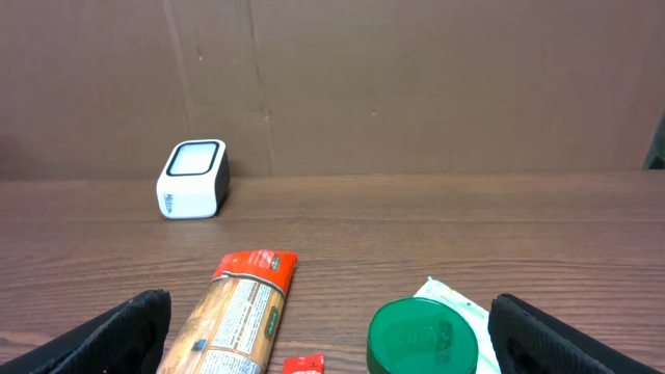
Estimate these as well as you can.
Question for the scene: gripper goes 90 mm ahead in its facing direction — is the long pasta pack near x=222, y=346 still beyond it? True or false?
true

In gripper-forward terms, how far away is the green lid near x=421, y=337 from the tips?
7.1 cm

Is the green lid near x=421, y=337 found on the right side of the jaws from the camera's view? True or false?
true

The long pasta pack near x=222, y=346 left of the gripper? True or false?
true

